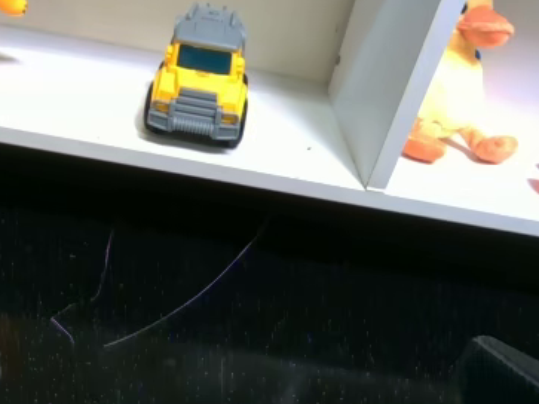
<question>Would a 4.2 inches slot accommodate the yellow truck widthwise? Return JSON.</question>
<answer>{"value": true}</answer>
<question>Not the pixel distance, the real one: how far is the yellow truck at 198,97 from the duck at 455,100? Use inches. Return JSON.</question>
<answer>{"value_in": 7.5}</answer>
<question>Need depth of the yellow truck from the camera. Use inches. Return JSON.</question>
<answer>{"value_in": 11.1}</answer>
